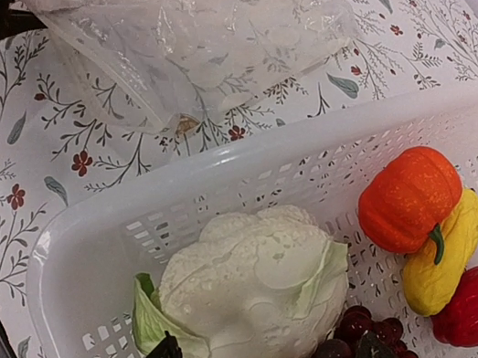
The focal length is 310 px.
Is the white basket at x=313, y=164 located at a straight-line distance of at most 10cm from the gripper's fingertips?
yes
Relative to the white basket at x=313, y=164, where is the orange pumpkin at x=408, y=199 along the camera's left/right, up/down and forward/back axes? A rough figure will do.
right by 6cm, down by 2cm and forward by 3cm
